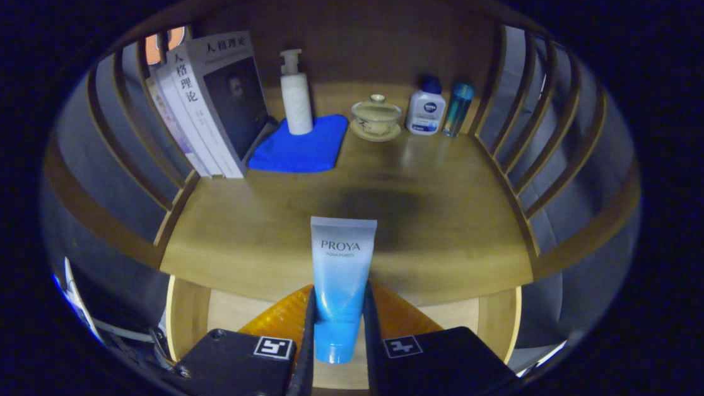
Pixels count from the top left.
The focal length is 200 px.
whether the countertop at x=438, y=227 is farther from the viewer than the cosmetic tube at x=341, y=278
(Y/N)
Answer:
Y.
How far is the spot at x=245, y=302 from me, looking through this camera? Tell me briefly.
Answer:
Maybe 26.4 cm.
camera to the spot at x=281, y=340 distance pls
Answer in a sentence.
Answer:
I'd estimate 6.0 cm.
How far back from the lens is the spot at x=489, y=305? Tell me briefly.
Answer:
Looks like 23.1 cm.
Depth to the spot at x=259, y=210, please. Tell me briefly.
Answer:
Estimated at 24.1 cm.
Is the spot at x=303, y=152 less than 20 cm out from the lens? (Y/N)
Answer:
N.
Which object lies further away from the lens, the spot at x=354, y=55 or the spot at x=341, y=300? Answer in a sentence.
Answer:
It would be the spot at x=354, y=55.
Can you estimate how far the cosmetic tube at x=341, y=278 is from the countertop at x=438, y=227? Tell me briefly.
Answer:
Looks like 15.4 cm.
